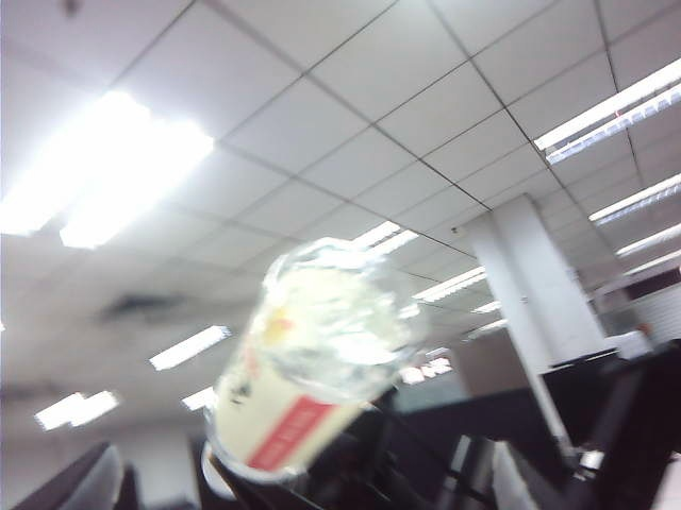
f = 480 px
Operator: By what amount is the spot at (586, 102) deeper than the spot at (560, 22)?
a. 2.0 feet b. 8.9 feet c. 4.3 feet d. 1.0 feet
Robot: a. 2.0 feet
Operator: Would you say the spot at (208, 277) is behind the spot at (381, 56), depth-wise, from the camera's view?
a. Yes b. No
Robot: a. Yes
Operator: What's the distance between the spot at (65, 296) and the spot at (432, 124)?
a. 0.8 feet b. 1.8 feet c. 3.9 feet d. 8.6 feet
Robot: d. 8.6 feet
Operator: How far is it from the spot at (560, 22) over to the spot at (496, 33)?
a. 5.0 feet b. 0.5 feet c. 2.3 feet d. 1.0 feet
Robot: d. 1.0 feet
